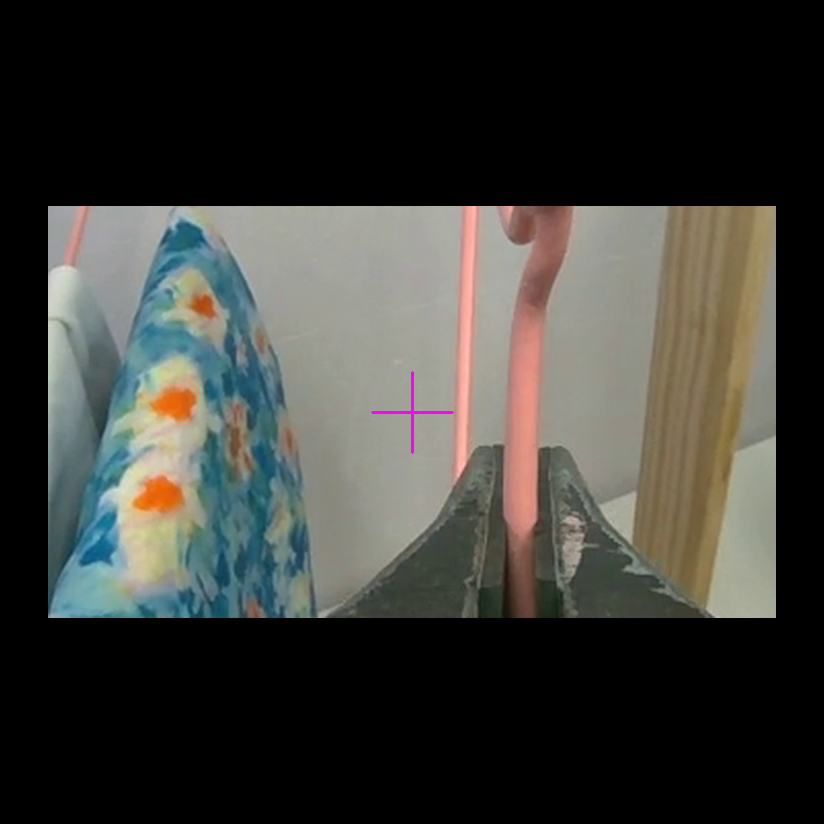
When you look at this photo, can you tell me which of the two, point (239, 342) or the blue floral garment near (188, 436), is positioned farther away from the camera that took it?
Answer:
Point (239, 342)
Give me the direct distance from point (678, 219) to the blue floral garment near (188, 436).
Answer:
8.6 inches
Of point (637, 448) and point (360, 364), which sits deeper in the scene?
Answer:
Point (637, 448)
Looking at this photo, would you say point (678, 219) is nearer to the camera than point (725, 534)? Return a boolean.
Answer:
True
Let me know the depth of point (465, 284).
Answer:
23.8 inches
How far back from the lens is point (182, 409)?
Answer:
11.7 inches
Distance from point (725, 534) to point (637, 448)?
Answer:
4.2 inches
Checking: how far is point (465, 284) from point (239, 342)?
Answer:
10.7 inches
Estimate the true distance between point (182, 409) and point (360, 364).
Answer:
12.7 inches
